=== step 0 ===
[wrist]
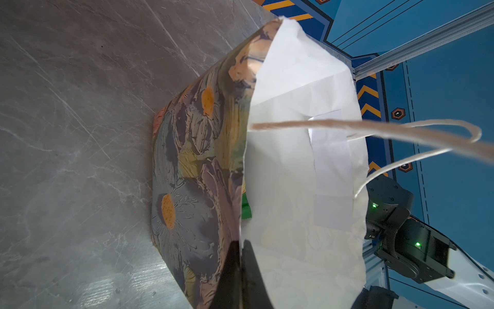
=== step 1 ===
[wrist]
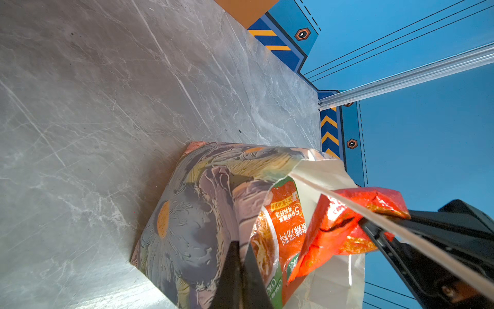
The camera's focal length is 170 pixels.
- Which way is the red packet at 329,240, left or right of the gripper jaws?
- It's right for the red packet at 329,240.
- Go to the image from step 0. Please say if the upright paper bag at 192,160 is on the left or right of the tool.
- Left, as far as I can tell.
